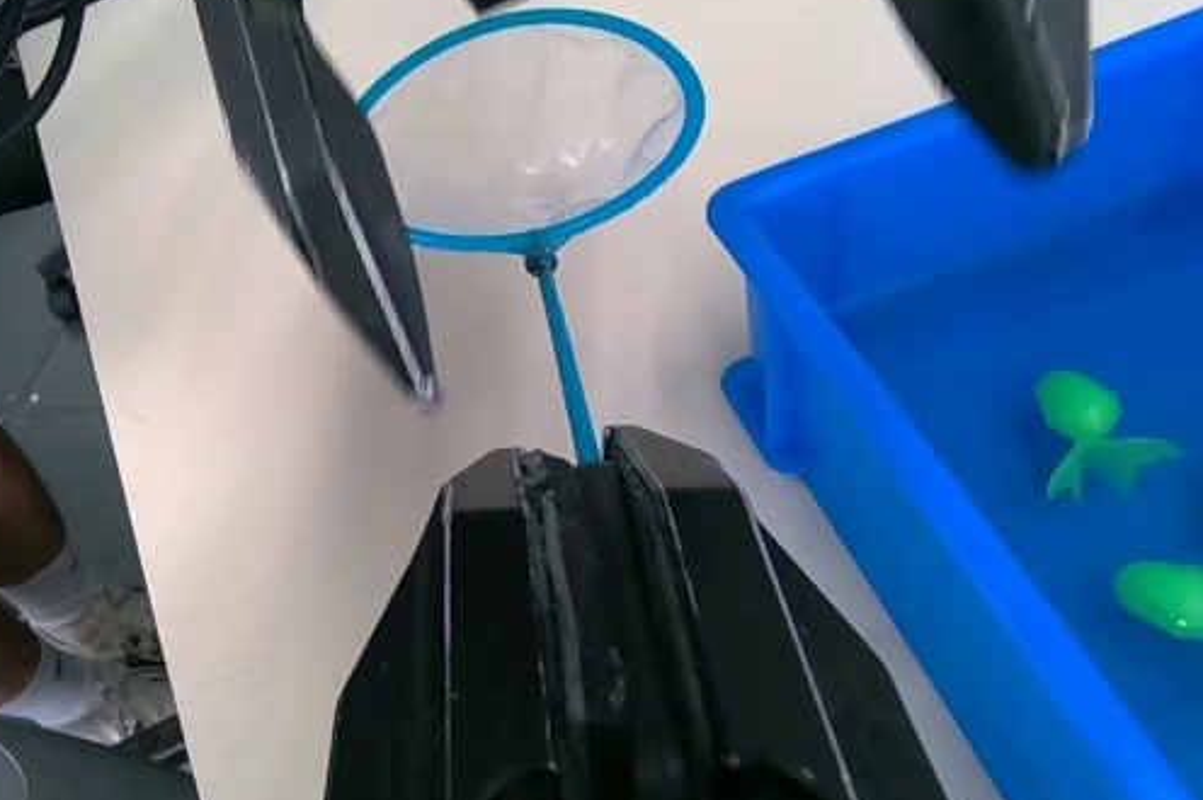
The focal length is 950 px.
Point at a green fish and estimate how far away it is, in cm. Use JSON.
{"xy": [1080, 406], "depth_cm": 25.3}
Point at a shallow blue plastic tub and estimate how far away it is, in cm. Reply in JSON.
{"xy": [854, 410], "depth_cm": 21.2}
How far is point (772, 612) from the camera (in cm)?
6.5
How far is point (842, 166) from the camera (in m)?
0.25
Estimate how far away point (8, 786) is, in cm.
37.0
